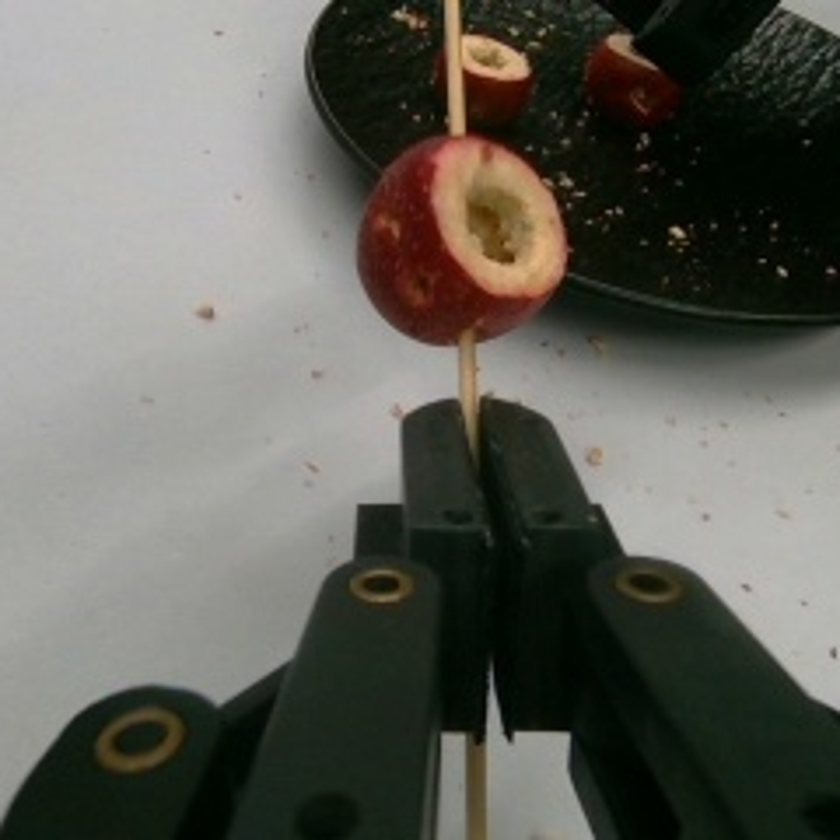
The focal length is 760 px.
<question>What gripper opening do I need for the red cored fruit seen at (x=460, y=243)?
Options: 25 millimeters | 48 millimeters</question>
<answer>25 millimeters</answer>
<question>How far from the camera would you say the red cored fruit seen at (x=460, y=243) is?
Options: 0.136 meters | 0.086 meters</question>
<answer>0.086 meters</answer>
